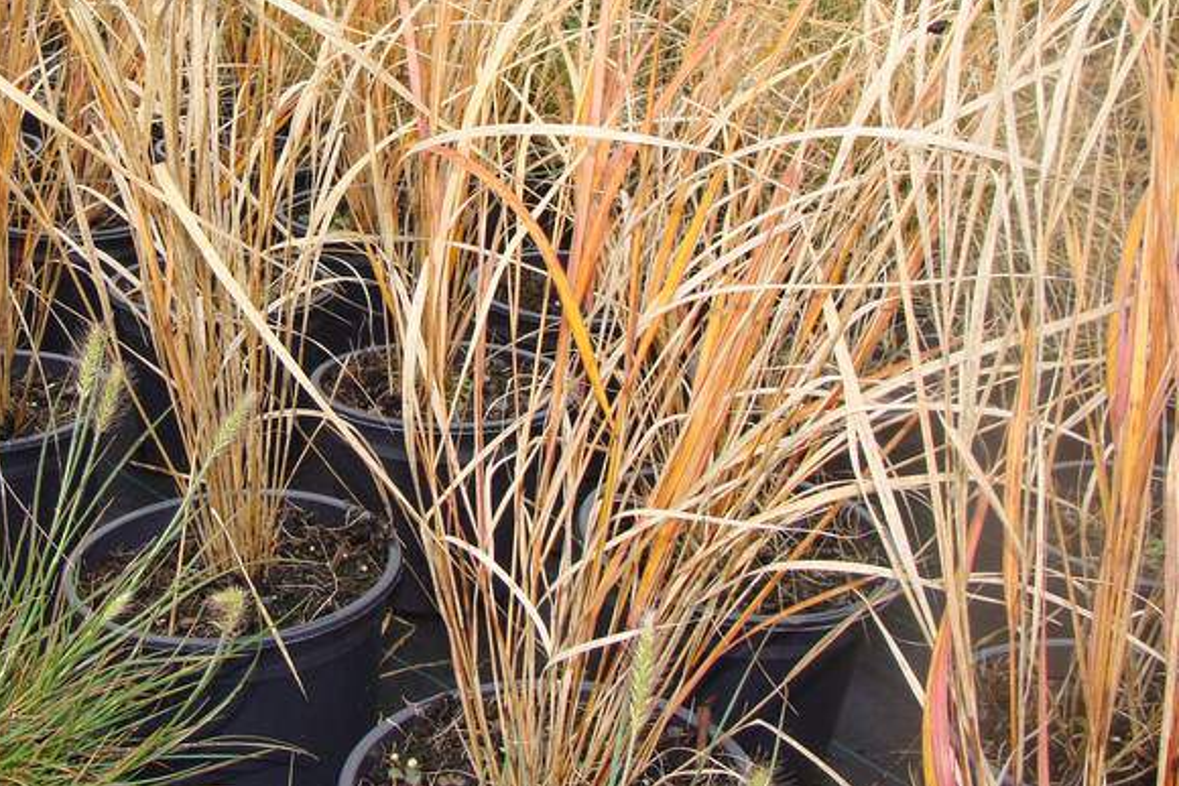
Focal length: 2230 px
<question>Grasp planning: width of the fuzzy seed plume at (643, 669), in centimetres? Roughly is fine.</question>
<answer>1 centimetre</answer>
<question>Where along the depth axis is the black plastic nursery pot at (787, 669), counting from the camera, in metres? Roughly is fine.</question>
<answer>1.53 metres</answer>
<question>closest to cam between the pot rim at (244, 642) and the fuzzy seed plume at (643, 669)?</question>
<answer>the fuzzy seed plume</answer>
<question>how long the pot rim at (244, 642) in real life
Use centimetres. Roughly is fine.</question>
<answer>22 centimetres</answer>
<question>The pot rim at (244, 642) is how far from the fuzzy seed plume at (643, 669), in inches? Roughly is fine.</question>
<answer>14 inches</answer>
